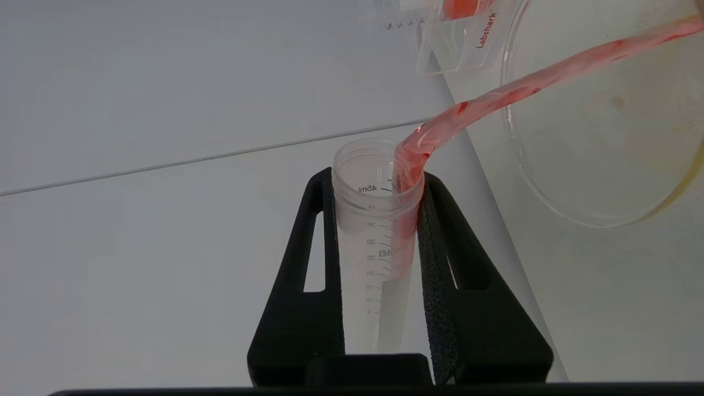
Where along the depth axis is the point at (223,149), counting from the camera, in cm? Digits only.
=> 42
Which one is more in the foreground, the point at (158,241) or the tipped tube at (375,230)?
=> tipped tube at (375,230)
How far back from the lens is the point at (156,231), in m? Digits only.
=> 0.38
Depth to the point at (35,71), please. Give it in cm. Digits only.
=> 47
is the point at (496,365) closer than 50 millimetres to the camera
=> no
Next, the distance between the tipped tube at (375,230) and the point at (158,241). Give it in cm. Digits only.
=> 33
